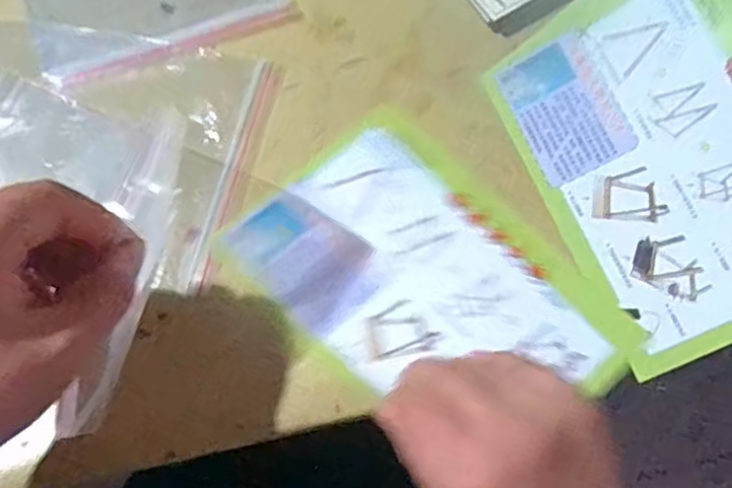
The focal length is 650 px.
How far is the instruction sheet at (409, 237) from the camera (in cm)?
36.0
